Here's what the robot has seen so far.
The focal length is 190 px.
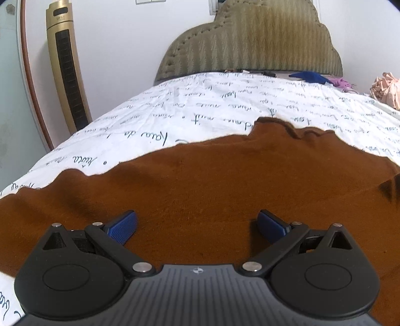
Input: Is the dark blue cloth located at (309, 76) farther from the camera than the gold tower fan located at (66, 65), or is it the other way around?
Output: dark blue cloth
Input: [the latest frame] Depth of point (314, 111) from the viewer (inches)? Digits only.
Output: 15.0
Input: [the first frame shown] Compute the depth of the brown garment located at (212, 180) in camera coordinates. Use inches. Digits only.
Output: 7.7
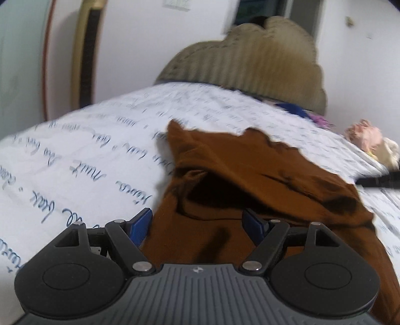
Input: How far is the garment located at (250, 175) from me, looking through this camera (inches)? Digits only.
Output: 9.6
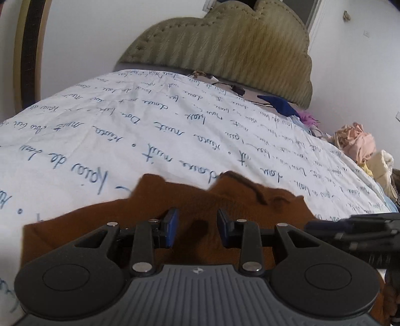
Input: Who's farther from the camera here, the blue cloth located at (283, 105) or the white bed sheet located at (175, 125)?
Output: blue cloth
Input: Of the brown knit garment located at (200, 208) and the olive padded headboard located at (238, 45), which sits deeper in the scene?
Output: olive padded headboard
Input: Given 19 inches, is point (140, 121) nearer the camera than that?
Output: Yes
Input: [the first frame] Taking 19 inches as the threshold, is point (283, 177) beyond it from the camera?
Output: No
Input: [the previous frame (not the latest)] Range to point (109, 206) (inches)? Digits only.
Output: 6.7
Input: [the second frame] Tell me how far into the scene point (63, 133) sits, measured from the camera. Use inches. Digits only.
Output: 8.7
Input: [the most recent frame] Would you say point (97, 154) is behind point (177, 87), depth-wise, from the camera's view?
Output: No
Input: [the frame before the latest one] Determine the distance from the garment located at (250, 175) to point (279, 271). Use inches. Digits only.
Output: 7.7
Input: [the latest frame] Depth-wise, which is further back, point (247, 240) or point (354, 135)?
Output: point (354, 135)
